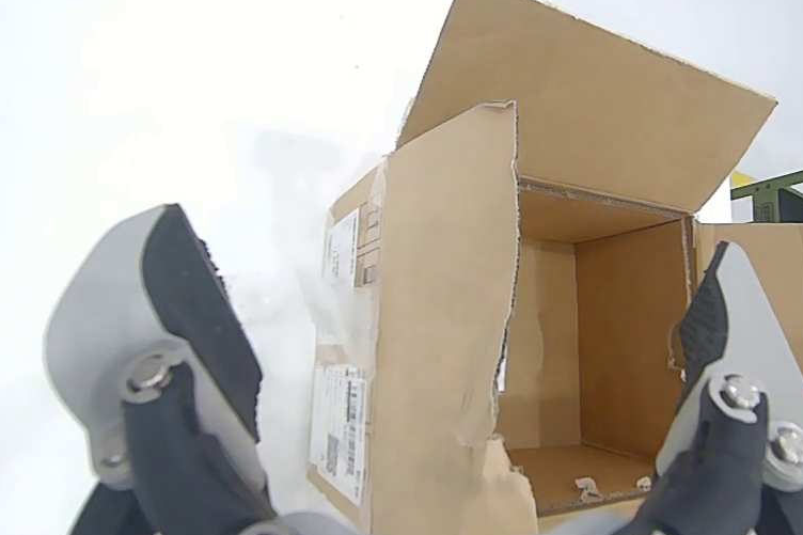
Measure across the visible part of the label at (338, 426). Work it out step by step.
Physical size ~ 8.6 cm
Endpoints: (337, 489), (340, 364)
Size in pixels = sqrt((340 - 337)**2 + (489 - 364)**2) = 125 px
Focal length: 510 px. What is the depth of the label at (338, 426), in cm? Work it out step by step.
Distance = focal length * physical size / size in pixels = 510 * 8.6 / 125 = 35.1 cm
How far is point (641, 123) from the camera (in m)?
0.382
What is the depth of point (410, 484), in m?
0.262
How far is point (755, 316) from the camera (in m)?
0.103
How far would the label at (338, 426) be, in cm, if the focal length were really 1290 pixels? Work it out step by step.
Distance = focal length * physical size / size in pixels = 1290 * 8.6 / 125 = 88.8 cm
